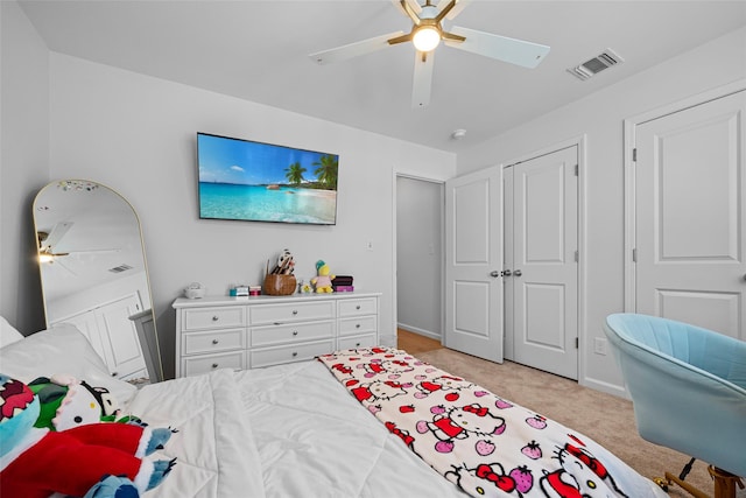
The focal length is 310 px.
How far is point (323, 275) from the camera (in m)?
3.031
